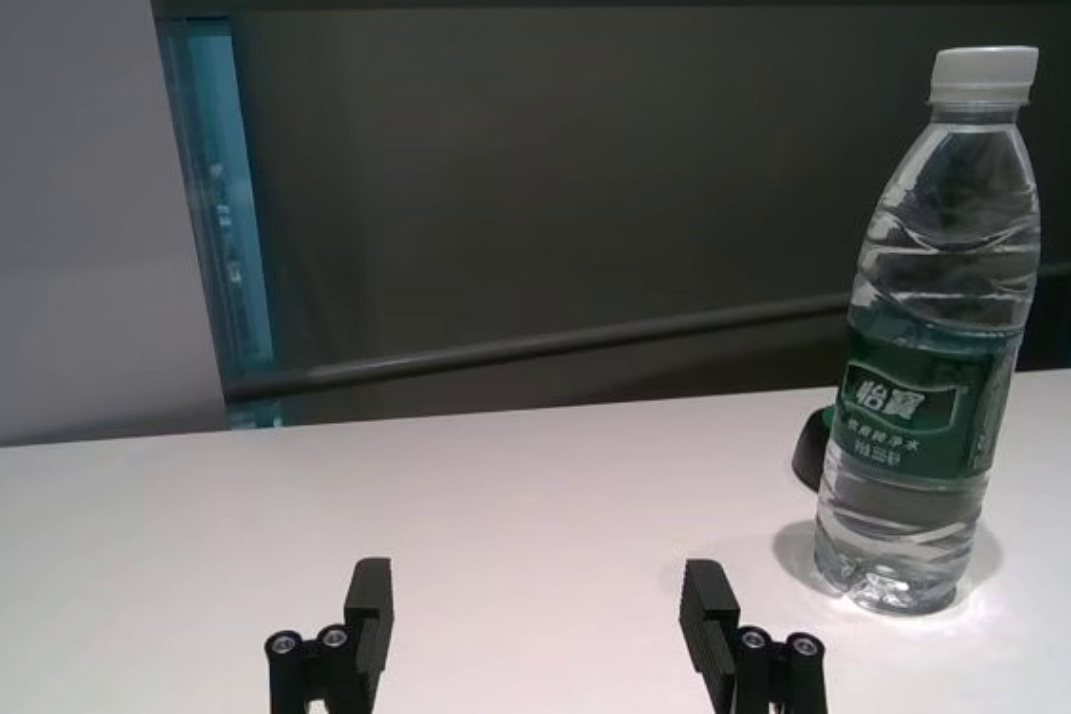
Q: Length of the bottle in mm? Digits only.
A: 232
